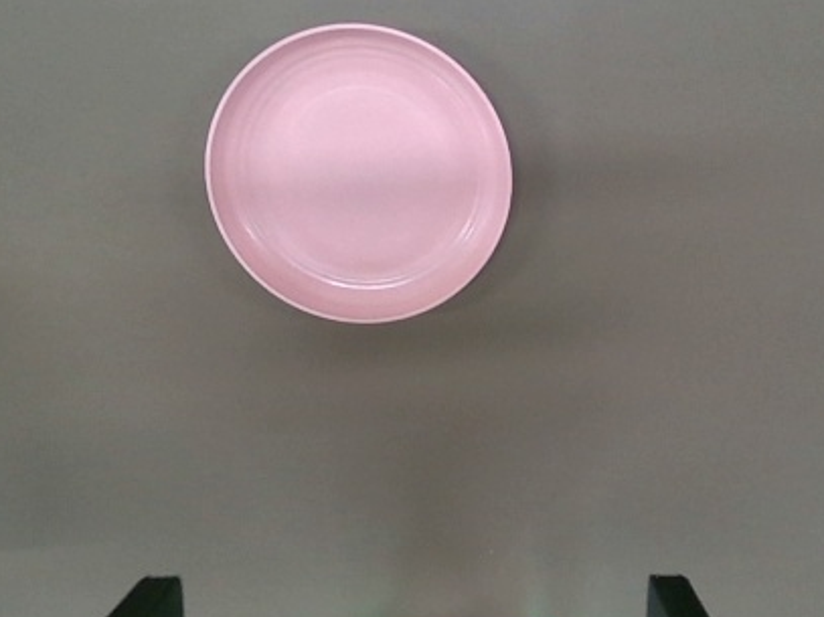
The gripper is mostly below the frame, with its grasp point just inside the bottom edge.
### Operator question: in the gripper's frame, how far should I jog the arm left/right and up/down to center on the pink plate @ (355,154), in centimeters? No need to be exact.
7 centimeters to the left, 12 centimeters up

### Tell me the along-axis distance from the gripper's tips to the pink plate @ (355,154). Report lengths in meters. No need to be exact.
0.37 meters

